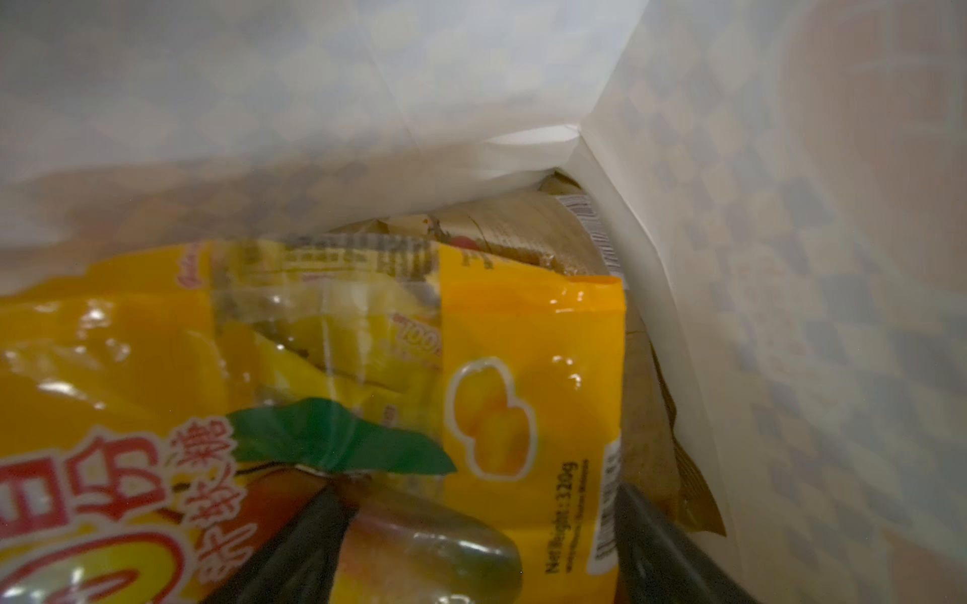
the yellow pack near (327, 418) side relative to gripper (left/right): left
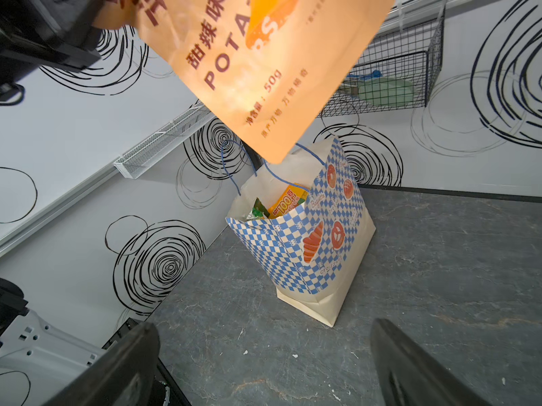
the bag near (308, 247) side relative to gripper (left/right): right
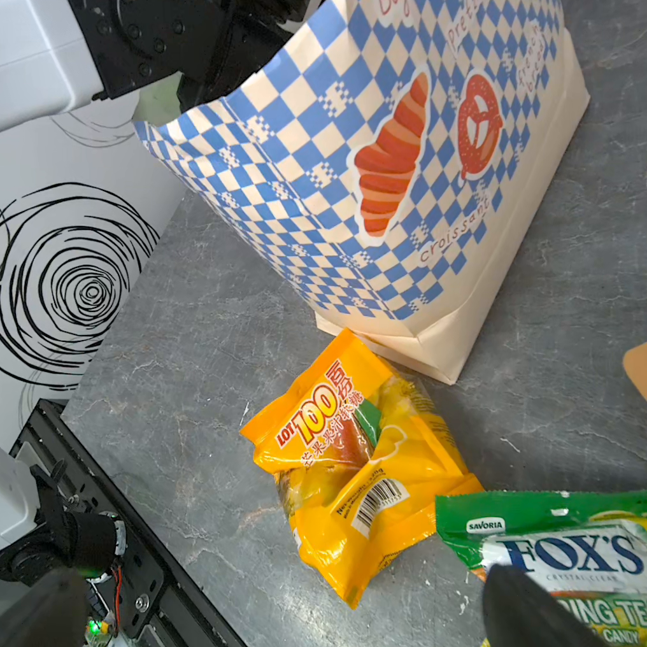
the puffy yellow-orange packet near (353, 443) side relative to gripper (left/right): right
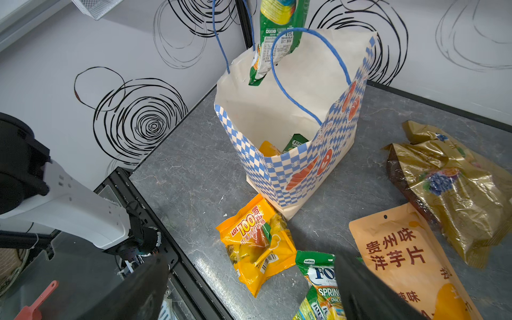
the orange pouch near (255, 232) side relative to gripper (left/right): right
